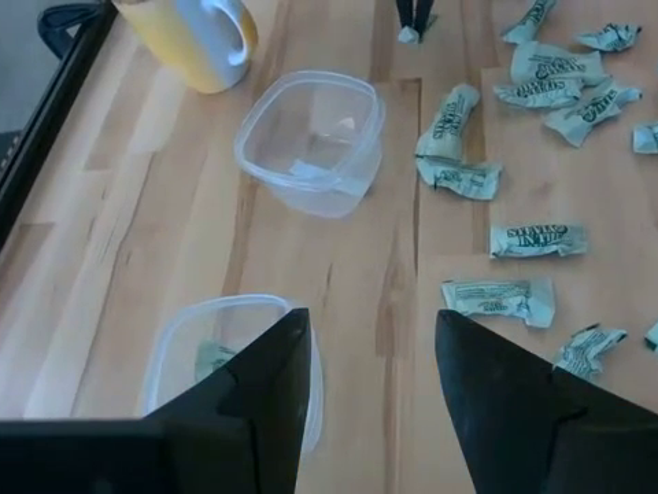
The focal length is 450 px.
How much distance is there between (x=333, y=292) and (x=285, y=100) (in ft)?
0.482

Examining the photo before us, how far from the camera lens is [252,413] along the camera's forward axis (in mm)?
60

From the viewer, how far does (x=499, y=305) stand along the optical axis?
23.8cm

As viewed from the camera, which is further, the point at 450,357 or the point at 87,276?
the point at 87,276

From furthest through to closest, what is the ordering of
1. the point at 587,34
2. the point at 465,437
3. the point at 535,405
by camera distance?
the point at 587,34, the point at 465,437, the point at 535,405

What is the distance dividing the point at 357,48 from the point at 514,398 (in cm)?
36.6

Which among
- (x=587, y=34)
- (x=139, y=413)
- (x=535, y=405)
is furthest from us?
(x=587, y=34)

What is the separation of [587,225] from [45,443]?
27.9 cm

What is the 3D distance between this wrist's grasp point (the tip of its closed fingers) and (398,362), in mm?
148

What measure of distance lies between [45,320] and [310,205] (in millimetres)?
222

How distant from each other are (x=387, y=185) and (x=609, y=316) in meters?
0.153

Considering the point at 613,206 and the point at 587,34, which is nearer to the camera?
the point at 613,206

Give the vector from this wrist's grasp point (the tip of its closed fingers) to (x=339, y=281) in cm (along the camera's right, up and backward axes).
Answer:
(-0.5, -0.2, -17.2)

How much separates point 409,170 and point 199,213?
0.528 ft

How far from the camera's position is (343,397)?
0.812 feet

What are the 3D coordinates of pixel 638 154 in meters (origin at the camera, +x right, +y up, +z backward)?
(0.187, 0.056, -0.264)

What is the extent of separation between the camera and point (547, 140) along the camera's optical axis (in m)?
0.286

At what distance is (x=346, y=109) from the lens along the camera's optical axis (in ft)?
1.101

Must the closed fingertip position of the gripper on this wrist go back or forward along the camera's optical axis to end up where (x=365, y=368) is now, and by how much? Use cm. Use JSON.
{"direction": "forward", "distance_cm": 14.2}

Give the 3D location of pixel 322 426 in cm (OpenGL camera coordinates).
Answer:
(-0.3, -9.9, -24.3)

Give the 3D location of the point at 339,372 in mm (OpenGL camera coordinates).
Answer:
(6, -72, -254)

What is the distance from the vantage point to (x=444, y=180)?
11.10 inches

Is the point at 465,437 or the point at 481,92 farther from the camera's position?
the point at 481,92

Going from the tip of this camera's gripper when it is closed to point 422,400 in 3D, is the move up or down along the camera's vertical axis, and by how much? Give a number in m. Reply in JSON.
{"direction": "down", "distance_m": 0.061}

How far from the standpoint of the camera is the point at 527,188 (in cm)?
27.5

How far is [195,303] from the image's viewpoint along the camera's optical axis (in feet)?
0.998

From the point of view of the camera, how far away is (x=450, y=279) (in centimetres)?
26.2
